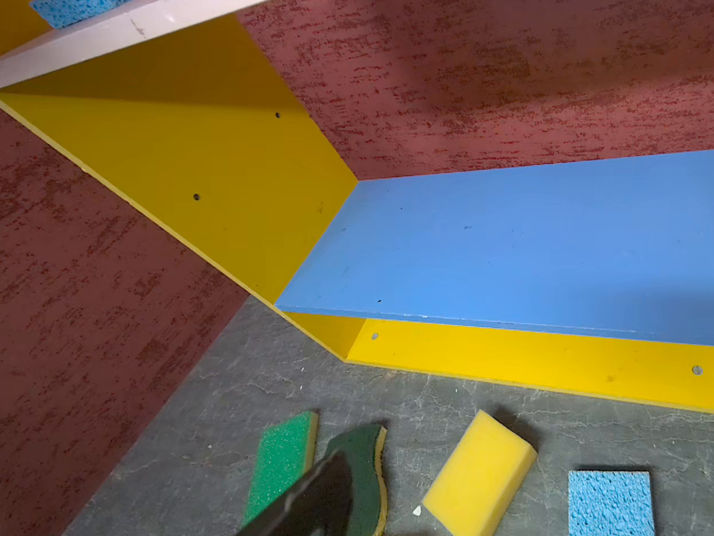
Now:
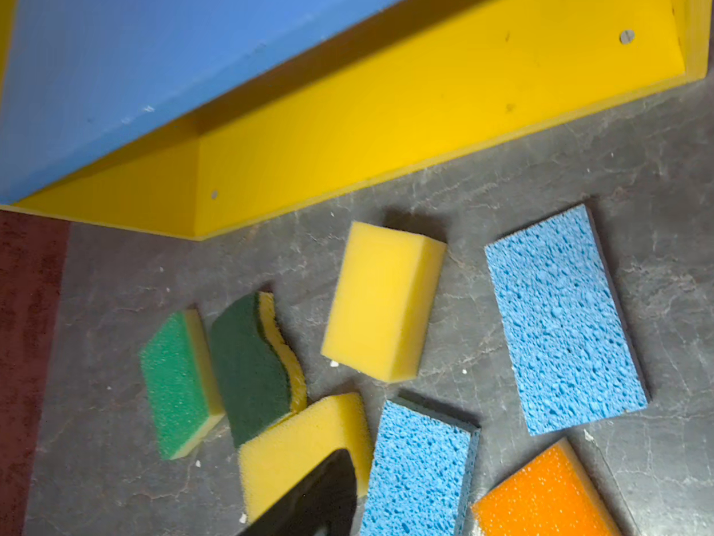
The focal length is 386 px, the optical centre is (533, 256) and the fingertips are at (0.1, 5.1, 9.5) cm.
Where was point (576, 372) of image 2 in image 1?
out of view
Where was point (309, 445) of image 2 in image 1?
out of view
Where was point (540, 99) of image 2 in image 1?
[632, 382]
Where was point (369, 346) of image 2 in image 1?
[462, 514]
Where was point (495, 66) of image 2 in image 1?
[606, 347]
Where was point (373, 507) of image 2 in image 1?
out of view
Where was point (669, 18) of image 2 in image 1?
out of view
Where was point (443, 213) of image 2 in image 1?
[541, 429]
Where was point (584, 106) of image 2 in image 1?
[660, 401]
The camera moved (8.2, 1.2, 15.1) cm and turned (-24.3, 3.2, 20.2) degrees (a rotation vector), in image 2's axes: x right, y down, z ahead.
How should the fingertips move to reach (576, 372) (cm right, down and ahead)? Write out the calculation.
Same point in image 1: out of view, so can't triangulate
Depth by eye: about 23.4 cm
Right of the camera: about 2.6 cm
Down from the camera: about 6.5 cm
From the fingertips = (right, down, depth) - fingertips = (2.6, 6.5, 23.4) - (0.1, 5.1, 9.5) = (2.5, 1.4, 13.9) cm
Between the fingers? no
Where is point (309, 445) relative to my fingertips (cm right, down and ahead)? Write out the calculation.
Same point in image 1: out of view, so can't triangulate
Depth by eye: about 28.9 cm
Right of the camera: about -16.7 cm
Down from the camera: about 13.2 cm
From the fingertips = (right, down, depth) - fingertips = (-16.7, 13.2, 28.9) - (0.1, 5.1, 9.5) = (-16.8, 8.1, 19.4) cm
Between the fingers? no
